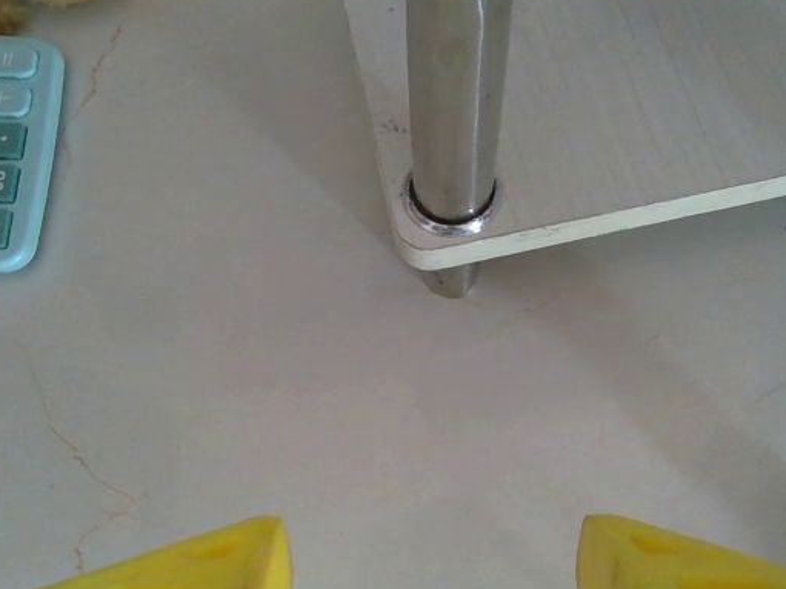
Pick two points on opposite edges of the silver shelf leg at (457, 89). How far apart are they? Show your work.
Actual size: about 2.4 cm
Endpoints: (409, 89), (503, 89)
Apparent size = 503 - 409 = 94 px
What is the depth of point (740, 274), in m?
0.249
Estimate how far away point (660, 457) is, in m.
0.226
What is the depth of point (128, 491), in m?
0.227
